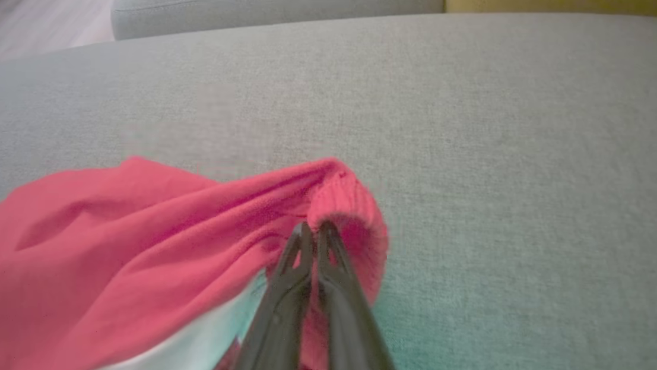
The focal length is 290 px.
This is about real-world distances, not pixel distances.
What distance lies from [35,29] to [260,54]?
1.755 meters

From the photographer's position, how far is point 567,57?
237mm

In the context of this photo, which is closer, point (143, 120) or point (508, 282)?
point (508, 282)

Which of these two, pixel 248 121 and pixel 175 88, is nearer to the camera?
pixel 248 121

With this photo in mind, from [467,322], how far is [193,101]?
0.821 feet

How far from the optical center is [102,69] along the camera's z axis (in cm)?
30.1

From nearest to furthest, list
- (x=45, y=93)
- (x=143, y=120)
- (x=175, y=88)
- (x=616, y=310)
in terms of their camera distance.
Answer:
(x=616, y=310) < (x=143, y=120) < (x=175, y=88) < (x=45, y=93)

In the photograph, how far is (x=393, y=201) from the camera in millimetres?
176

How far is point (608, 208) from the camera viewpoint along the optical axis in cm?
16.4

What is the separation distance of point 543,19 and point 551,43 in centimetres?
4.4

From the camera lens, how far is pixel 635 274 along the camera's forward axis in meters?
0.145

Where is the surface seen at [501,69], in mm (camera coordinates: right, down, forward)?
(131, -88, 233)

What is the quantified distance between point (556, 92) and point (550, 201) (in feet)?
0.307

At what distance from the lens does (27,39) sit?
1.237 metres

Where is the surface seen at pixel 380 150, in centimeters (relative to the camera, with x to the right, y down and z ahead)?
(3.4, -2.2, 19.6)

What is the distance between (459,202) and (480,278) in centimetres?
4.4

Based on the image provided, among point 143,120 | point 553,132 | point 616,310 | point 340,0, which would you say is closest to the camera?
point 616,310

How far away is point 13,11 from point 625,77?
2.441 m

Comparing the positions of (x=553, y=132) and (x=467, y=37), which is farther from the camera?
(x=467, y=37)

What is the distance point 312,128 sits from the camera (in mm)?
212

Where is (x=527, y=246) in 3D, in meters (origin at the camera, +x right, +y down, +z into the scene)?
(0.105, 0.033, 0.156)

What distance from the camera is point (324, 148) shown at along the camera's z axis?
0.201m

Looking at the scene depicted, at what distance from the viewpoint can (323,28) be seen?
0.301 metres
